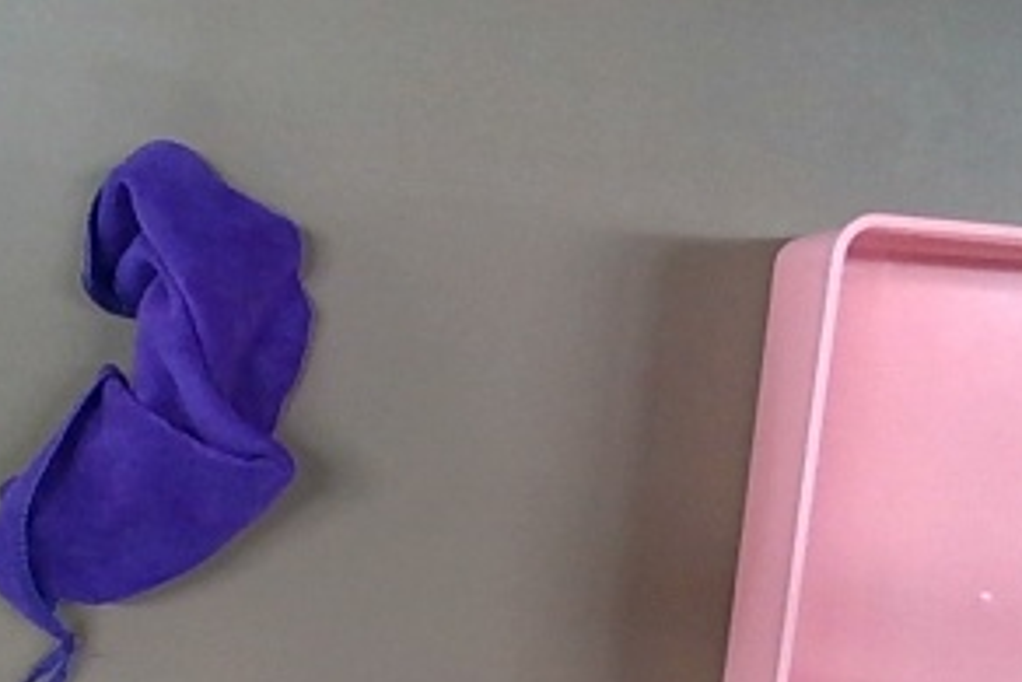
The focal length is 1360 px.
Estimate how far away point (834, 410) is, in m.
0.580
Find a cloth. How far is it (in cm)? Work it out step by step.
Pixel: (162, 466)
Opposite edges: (68, 416), (285, 485)
Span in the image = √((285 - 68)² + (485 - 416)²) = 228 px
Actual span ≈ 9.2 cm
Distance from the camera = focal length × actual span / span in the image = 1360 × 9.2 / 228 = 54.9 cm
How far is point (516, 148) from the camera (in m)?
0.556
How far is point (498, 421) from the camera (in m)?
0.580
